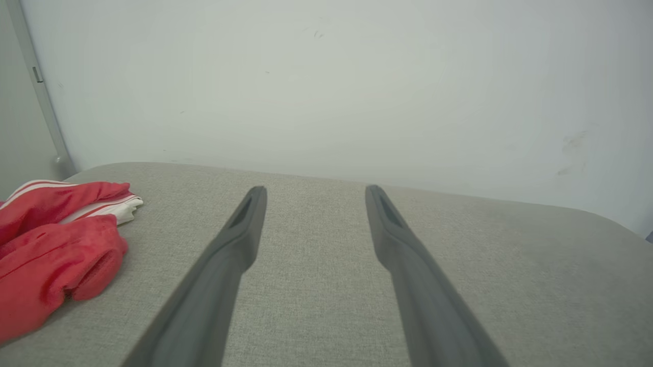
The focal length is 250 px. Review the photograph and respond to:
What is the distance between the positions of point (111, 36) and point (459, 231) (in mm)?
797

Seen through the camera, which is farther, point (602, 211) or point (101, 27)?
point (602, 211)

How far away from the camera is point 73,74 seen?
0.56 meters

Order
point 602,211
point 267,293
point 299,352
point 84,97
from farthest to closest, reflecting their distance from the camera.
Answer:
1. point 602,211
2. point 84,97
3. point 267,293
4. point 299,352

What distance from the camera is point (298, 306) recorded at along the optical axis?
23.2 centimetres

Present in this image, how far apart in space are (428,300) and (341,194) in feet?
1.22

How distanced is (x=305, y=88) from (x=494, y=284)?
513 mm

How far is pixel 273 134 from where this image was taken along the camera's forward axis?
0.64 metres

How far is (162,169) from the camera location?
1.469 feet

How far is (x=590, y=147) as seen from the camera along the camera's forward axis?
2.194 feet

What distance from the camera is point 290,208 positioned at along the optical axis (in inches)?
14.50

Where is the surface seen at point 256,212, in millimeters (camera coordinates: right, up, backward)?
(-25, -14, -90)

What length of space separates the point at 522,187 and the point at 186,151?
96.2 cm

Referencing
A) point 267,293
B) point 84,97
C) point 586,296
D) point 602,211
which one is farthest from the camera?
point 602,211

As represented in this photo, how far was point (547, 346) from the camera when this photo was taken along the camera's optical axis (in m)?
0.23

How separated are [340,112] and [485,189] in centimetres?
49.1

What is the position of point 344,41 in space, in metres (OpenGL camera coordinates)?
(0.042, 0.295, -0.546)

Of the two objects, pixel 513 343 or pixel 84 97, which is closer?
pixel 513 343

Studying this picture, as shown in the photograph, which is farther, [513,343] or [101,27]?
[101,27]

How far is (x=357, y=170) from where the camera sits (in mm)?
688

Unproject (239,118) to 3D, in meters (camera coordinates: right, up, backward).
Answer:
(-0.215, 0.141, -0.620)

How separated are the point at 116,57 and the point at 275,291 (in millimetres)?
652

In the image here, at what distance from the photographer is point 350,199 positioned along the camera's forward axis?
419mm
